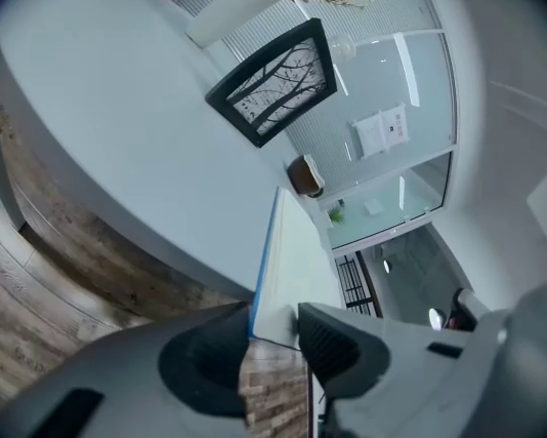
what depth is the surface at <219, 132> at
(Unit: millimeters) Approx. 140 mm
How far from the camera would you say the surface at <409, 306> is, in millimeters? Approx. 3126 mm
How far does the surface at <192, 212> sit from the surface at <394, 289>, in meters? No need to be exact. Approx. 5.58 m
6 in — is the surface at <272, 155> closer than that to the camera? No
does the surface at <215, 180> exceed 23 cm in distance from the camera No
